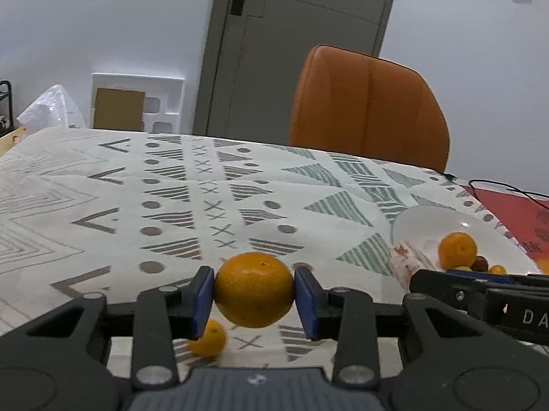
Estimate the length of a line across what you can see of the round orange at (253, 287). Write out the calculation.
Actual span ≈ 3.2 cm
Edges: (253, 252), (253, 327)
Span in pixels = 327 − 252 = 75 px
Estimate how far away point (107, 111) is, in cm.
153.8
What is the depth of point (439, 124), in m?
0.814
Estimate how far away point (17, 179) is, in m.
0.317
